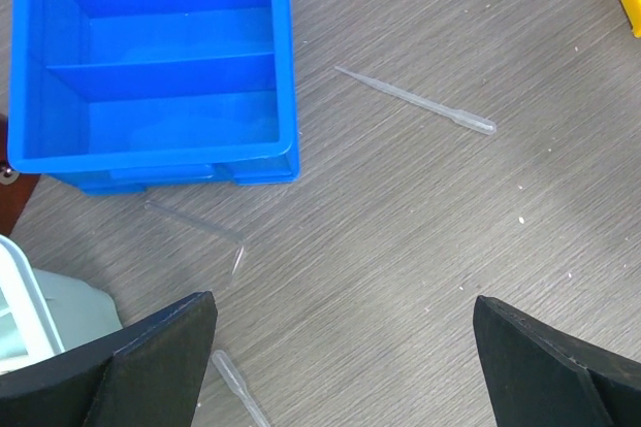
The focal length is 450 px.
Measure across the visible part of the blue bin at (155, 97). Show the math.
True size ~ 20.0 cm
Edge pixels: (10, 96), (294, 96)
Apparent size = 294 - 10 = 284 px
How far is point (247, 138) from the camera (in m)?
0.39
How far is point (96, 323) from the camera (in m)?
0.31
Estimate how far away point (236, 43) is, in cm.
40.5
